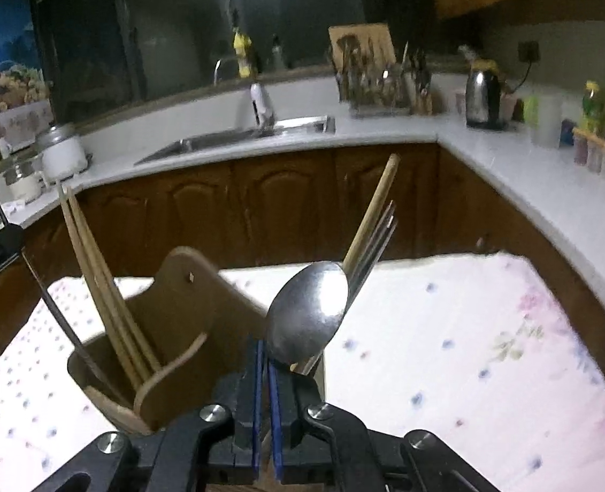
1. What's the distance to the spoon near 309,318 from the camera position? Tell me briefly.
98 millimetres from the camera.
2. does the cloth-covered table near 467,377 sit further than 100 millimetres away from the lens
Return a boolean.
true
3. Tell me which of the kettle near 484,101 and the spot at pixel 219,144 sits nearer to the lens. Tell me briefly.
The kettle near 484,101, I think.
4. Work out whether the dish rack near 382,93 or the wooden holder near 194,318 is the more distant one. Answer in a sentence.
The dish rack sits farther back.
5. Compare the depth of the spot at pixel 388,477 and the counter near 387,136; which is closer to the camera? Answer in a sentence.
The closer one is the spot at pixel 388,477.
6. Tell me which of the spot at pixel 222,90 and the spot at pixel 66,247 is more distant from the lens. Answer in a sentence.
It would be the spot at pixel 222,90.
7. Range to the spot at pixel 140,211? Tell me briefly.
Maybe 1225 millimetres.
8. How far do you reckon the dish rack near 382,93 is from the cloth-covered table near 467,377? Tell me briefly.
Roughly 1301 millimetres.
